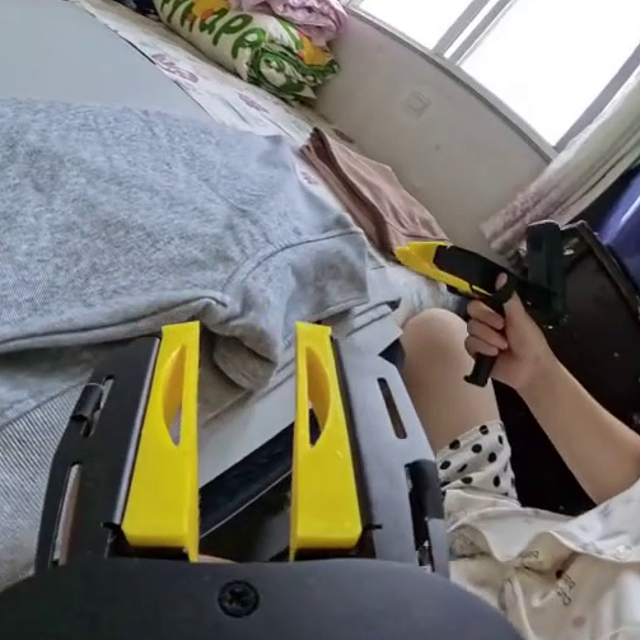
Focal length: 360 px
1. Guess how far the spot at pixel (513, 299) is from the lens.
34.8 cm.
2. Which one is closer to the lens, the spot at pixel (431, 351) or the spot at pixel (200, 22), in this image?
The spot at pixel (431, 351).
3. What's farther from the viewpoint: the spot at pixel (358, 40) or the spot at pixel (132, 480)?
The spot at pixel (358, 40).
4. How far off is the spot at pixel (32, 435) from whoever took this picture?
14.1 cm.
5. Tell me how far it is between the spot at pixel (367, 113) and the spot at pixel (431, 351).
156.1 cm.
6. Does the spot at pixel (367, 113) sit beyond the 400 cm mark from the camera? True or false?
False.
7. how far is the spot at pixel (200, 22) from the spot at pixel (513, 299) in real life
177.7 cm.
